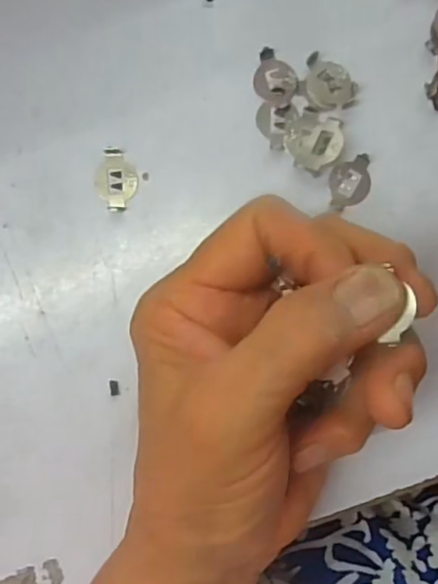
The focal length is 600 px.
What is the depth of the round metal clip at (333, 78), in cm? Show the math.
Endpoints: (318, 51), (318, 111)
True size ≈ 2.3 cm
Size in pixels = 111 − 51 = 60 px
Distance from the camera = focal length × true size / size in pixels = 600 × 2.3 / 60 = 23.0 cm
